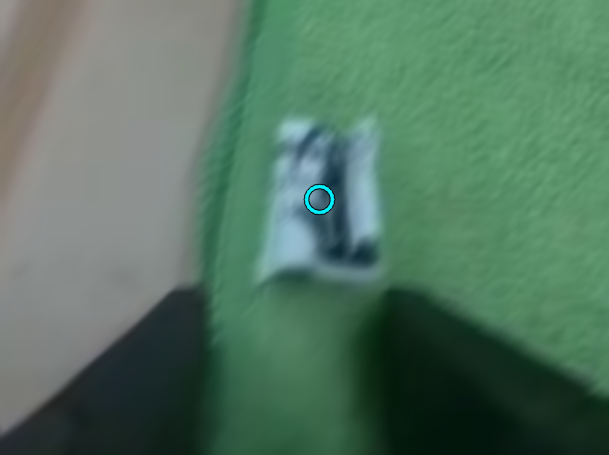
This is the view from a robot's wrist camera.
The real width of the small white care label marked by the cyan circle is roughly 14mm.
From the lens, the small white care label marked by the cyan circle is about 116mm away.
